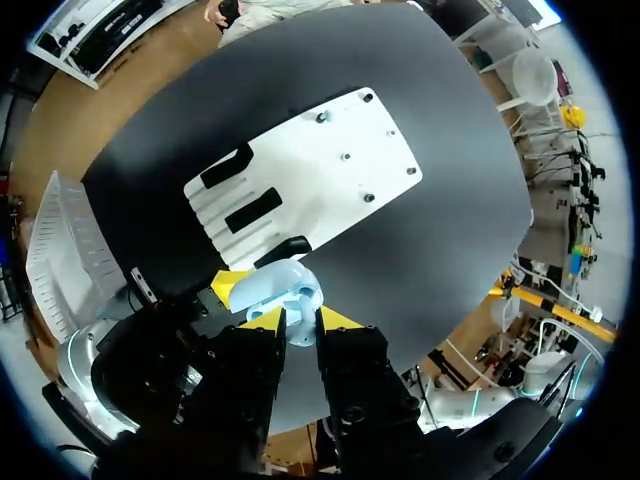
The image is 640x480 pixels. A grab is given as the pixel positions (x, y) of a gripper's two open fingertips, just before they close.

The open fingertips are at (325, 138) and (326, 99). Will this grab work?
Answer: Yes

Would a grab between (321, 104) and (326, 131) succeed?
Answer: Yes

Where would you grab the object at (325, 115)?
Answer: [[320, 107], [328, 128]]

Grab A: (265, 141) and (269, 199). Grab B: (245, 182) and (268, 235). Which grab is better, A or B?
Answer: B

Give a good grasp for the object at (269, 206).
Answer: [[245, 195], [264, 225]]

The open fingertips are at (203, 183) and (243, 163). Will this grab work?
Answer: No

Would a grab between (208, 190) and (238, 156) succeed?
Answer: No

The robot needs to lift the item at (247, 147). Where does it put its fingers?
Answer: [[222, 154], [238, 183]]

